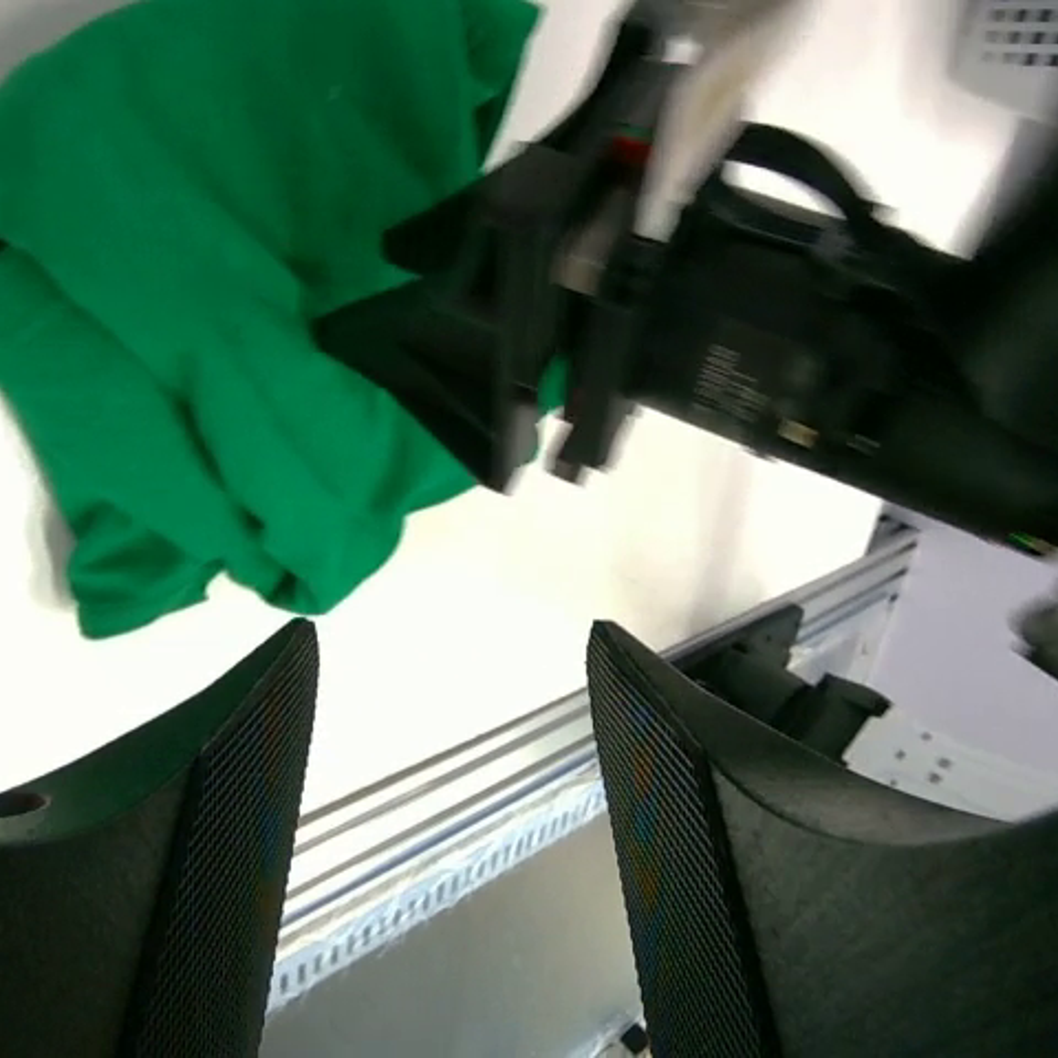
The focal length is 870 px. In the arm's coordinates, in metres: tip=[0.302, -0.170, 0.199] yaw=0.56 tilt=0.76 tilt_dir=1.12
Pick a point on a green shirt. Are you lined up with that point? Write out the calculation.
Green shirt: at (327, 516)
Where the gripper would land, going straight down: (138, 410)
Error right in the picture ≈ 0.059 m
Error up in the picture ≈ -0.055 m
Picture right, in the arm's axes = (cos(yaw), sin(yaw)) = (cos(0.56), sin(0.56)) = (0.847, 0.531)
Picture up, in the arm's axes = (-sin(yaw), cos(yaw)) = (-0.531, 0.847)
Move = error right · picture right + error up · picture up = 0.059 · (0.847, 0.531) + (-0.055) · (-0.531, 0.847) = (0.079, -0.015) m
Goal = tip + move = (0.302, -0.170) + (0.079, -0.015) = (0.381, -0.185) m
Distance to move = √(0.079² + (-0.015)²) = 0.080 m
Lined up (within 0.02 m)? 0.080 ≥ 0.02, so no
